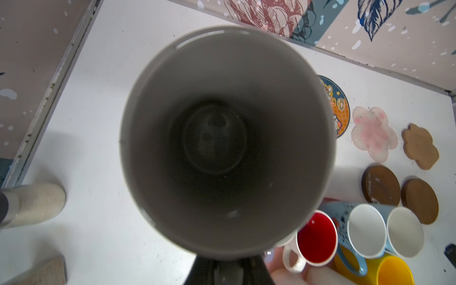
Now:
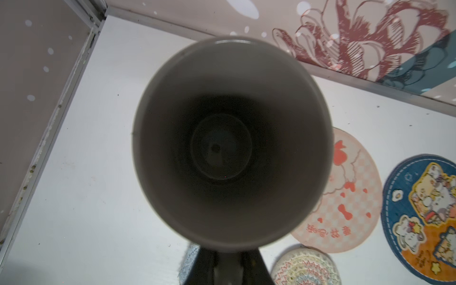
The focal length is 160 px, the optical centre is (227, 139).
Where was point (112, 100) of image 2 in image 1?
[119, 35]
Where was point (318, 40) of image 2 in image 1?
[250, 6]
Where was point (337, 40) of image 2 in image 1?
[260, 6]
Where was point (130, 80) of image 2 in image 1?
[131, 23]
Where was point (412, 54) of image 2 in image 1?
[300, 15]
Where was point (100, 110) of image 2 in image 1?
[110, 40]
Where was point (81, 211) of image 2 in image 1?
[100, 101]
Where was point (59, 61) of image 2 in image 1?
[74, 11]
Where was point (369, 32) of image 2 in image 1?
[275, 0]
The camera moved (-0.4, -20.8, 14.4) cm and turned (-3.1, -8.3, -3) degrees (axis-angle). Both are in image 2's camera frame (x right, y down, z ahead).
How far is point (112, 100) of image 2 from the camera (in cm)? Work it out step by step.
In image 1: (119, 35)
Lens distortion: small, but non-square pixels can throw off triangulation
Estimated depth: about 25.6 cm
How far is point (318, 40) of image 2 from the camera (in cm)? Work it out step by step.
In image 1: (250, 6)
Lens distortion: small, but non-square pixels can throw off triangulation
Estimated depth: about 26.4 cm
